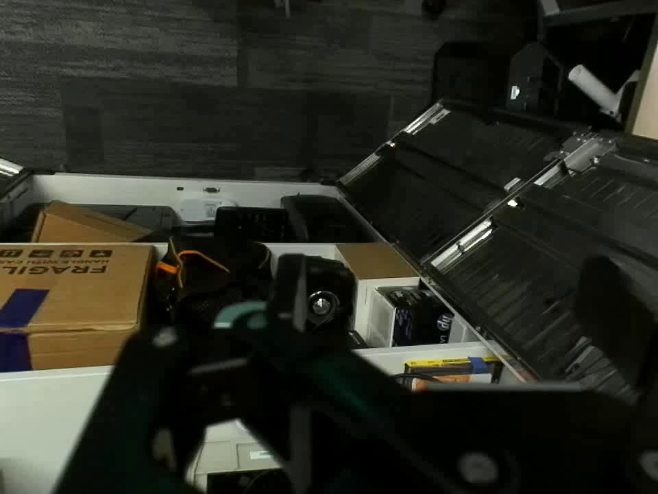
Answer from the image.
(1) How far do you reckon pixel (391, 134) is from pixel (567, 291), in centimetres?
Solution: About 79.4cm
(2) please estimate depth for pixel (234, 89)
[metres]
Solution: About 1.201m
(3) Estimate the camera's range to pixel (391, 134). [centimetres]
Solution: About 131.1cm
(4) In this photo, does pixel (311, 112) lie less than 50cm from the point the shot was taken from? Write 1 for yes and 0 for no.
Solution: 0
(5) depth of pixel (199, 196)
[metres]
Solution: About 1.109m
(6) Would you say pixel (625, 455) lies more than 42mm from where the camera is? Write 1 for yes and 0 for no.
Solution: 1
